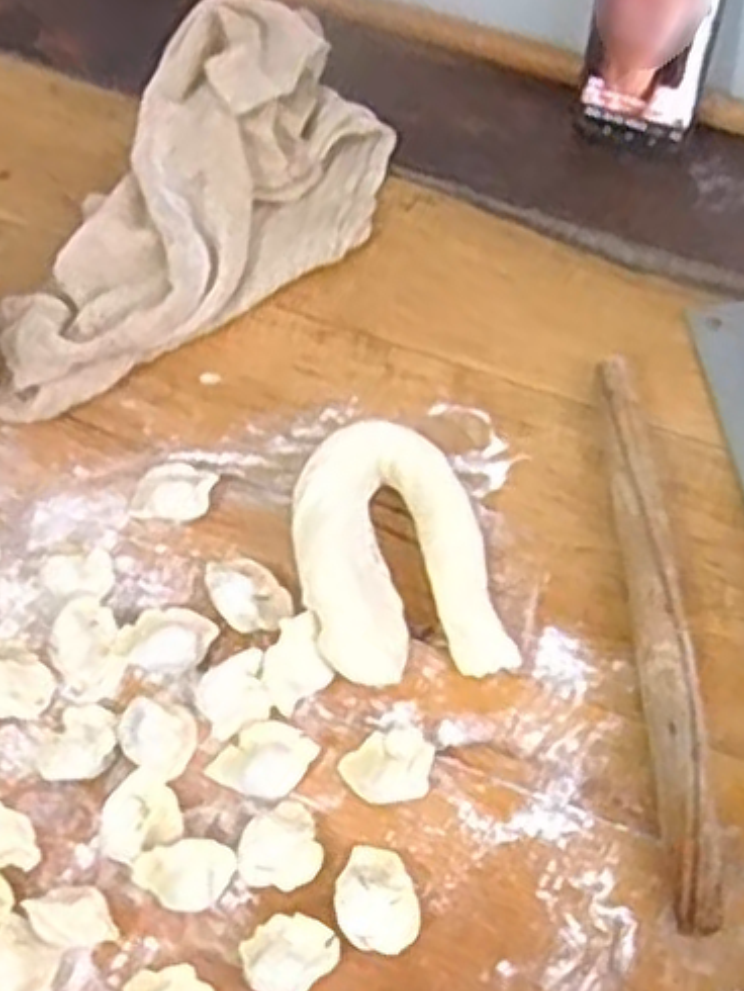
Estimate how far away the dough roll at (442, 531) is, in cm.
61.6
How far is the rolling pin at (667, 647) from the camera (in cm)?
61.4
